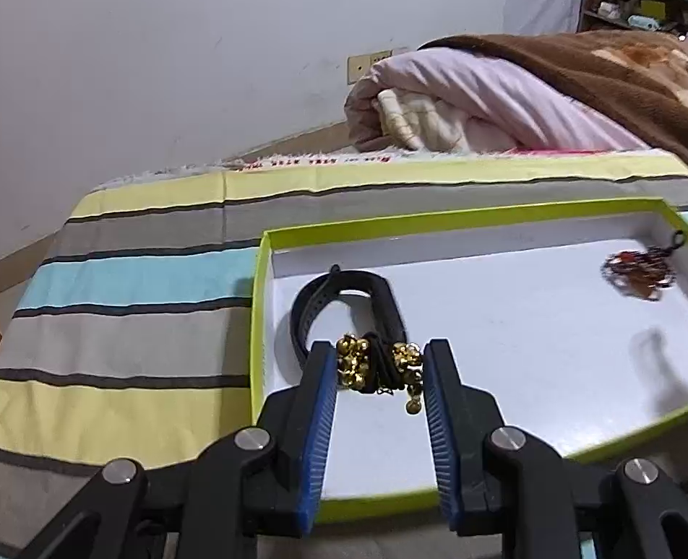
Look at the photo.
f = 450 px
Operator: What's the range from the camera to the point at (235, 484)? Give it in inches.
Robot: 2.7 inches, roughly.
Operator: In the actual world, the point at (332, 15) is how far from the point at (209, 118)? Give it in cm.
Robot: Looks like 47.3 centimetres.
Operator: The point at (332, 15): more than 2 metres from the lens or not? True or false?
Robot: False
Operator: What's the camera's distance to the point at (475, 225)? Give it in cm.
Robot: It's roughly 25.7 centimetres from the lens.
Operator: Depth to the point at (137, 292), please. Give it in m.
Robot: Roughly 0.254 metres from the viewpoint.
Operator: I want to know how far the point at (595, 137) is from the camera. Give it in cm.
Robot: 45.4 centimetres from the camera.
